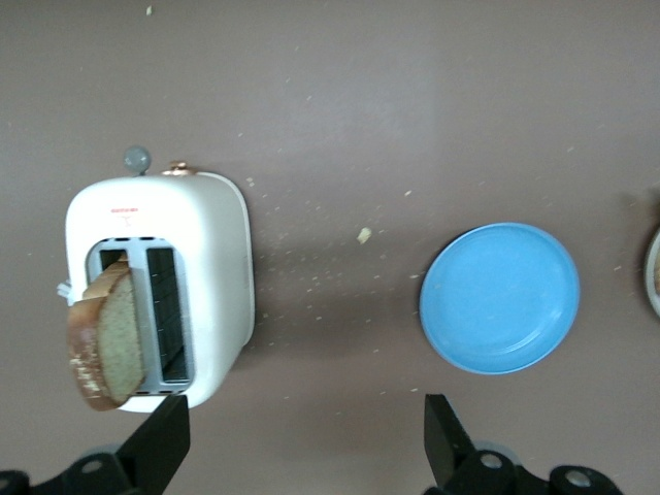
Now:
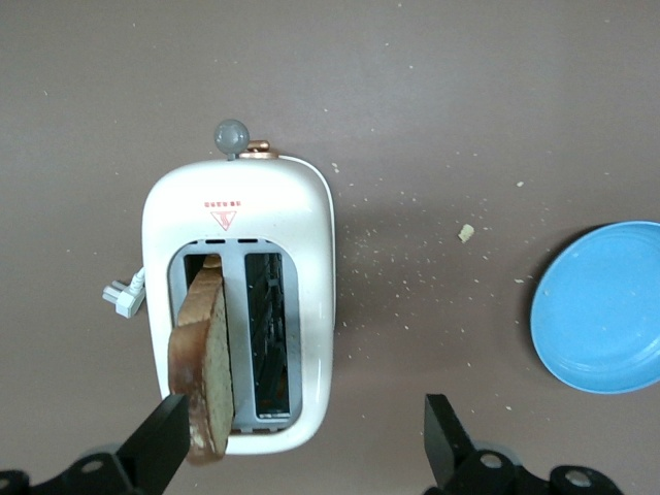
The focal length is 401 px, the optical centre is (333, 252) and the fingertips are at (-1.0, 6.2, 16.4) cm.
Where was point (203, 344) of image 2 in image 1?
[97, 312]
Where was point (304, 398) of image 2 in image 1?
[198, 365]
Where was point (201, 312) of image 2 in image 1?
[101, 291]
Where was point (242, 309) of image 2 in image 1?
[146, 293]
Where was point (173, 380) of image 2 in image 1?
[71, 338]
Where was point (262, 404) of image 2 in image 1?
[170, 373]
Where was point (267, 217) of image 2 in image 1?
[159, 219]
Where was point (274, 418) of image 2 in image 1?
[176, 382]
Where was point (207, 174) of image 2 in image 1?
[114, 187]
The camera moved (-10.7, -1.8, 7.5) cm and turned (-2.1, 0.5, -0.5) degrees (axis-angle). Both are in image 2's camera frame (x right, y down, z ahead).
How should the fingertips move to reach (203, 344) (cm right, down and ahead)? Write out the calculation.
Match in image 1: (97, 312)
Lens distortion: small
Corrected for the turn = (97, 312) rotated by (2.1, -0.5, 0.5) degrees = (93, 295)
Shift in x = 93 - 203 = -110 px
Pixels from centre = 93 - 333 = -240 px
Depth = (focal length * move right - pixels from centre * move ahead) / shift = (401 * (-10.7) - (-240) * 7.5) / (-110) = (-4290.7 - (-1800)) / (-110) = -2490.7 / (-110) = 22.6 cm
Right of the camera = (x - centre x) * depth / focal length = (203 - 333) * 22.6 / 401 = -7.3 cm
Down from the camera = (y - centre y) * depth / focal length = (344 - 252) * 22.6 / 401 = 5.2 cm
Offset = (right, down, depth) - fingertips = (-7.3, 5.2, 22.6) - (-1.0, 6.2, 16.4) = (-6.3, -1.0, 6.2) cm
Is that point where the fingertips would close? no
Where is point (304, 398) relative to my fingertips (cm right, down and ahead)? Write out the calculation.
Match in image 1: (198, 365)
Lens distortion: small
Corrected for the turn = (198, 365) rotated by (2.1, -0.5, 0.5) degrees = (194, 348)
Shift in x = 194 - 304 = -110 px
Pixels from centre = 194 - 333 = -139 px
Depth = (focal length * move right - pixels from centre * move ahead) / shift = (401 * (-10.7) - (-139) * 7.5) / (-110) = (-4290.7 - (-1042.5)) / (-110) = -3248.2 / (-110) = 29.5 cm
Right of the camera = (x - centre x) * depth / focal length = (304 - 333) * 29.5 / 401 = -2.1 cm
Down from the camera = (y - centre y) * depth / focal length = (398 - 252) * 29.5 / 401 = 10.7 cm
Offset = (right, down, depth) - fingertips = (-2.1, 10.7, 29.5) - (-1.0, 6.2, 16.4) = (-1.1, 4.5, 13.1) cm
Is that point where the fingertips would close? no
